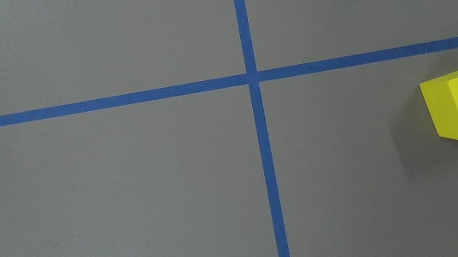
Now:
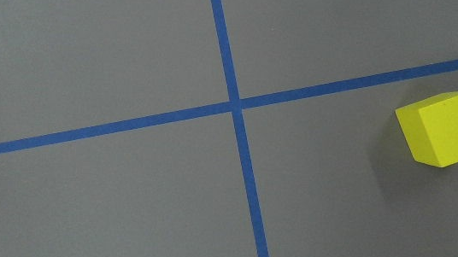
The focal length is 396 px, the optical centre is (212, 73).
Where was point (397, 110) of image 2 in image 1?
[422, 84]
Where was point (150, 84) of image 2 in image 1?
[164, 54]
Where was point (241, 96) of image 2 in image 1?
[258, 69]
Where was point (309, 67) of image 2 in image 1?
[330, 39]
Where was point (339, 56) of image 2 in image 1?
[362, 27]
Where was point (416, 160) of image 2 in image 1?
[440, 134]
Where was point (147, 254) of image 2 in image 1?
[160, 230]
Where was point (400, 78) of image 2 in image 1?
[425, 51]
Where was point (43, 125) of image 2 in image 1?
[52, 96]
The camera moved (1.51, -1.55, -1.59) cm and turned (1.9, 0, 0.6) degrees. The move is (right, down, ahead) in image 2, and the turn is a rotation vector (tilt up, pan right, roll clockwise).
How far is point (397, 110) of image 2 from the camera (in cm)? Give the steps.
In image 1: (422, 84)
Lens distortion: small
With the camera's turn undone = (422, 84) rotated by (-1.9, 0, -0.6) degrees = (422, 95)
Shift in x = 422 − 397 = 25 px
Pixels from centre = 422 − 212 = 210 px
Depth = (focal length × move right − pixels from centre × move ahead) / shift = (396 × 1.51 − 210 × (-1.59)) / 25 = (597.96 − (-333.9)) / 25 = 931.86 / 25 = 37.3 cm
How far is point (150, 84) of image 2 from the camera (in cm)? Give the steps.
In image 1: (164, 54)
Lens distortion: small
With the camera's turn undone = (164, 54) rotated by (-1.9, 0, -0.6) degrees = (164, 68)
Shift in y = 68 − 84 = -16 px
Pixels from centre = 68 − 73 = -5 px
Depth = (focal length × move down − pixels from centre × move ahead) / shift = (396 × (-1.55) − (-5) × (-1.59)) / (-16) = (-613.8 − 7.95) / (-16) = -621.75 / (-16) = 38.9 cm
